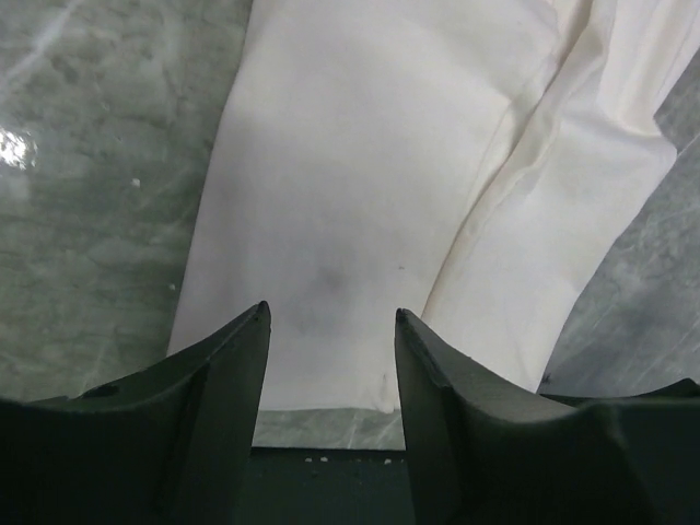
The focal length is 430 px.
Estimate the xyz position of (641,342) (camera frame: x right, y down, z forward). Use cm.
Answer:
(27.2, 7.2, 39.2)

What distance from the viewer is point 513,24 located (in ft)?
0.637

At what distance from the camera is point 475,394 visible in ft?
0.252

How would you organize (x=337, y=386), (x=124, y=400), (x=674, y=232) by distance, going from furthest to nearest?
(x=674, y=232), (x=337, y=386), (x=124, y=400)

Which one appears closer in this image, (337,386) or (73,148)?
(73,148)

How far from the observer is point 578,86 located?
0.223 metres

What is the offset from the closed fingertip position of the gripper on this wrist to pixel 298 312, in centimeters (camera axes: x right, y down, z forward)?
(-1.8, 0.5, 5.7)

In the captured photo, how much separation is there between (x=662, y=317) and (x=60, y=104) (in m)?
0.470

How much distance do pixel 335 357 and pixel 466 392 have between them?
15.6 cm

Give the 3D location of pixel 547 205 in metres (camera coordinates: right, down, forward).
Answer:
(0.113, -0.034, 0.241)

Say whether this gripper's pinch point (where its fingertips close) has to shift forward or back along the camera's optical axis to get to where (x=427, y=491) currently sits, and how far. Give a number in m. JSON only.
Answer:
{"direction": "back", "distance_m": 0.061}

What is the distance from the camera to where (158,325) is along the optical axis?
178 mm

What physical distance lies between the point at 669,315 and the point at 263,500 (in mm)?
393

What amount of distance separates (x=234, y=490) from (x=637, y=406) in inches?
4.05

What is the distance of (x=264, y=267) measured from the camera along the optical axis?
18.9cm

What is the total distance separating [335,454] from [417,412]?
7.15 inches

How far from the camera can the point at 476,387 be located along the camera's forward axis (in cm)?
8.1

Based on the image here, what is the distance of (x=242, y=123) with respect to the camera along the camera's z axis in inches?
6.31

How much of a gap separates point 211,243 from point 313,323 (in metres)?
0.067

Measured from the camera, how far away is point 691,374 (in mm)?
487

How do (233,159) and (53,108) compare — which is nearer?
(53,108)

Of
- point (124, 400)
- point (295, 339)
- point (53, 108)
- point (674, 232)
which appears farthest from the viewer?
point (674, 232)

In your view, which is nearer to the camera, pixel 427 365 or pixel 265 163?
pixel 427 365

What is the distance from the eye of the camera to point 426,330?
0.395ft

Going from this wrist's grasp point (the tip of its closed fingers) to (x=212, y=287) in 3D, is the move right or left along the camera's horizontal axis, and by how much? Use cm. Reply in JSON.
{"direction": "left", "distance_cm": 5.2}

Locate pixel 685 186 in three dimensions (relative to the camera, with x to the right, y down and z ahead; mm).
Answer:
(252, -59, 317)

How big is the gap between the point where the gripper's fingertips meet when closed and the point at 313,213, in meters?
0.057
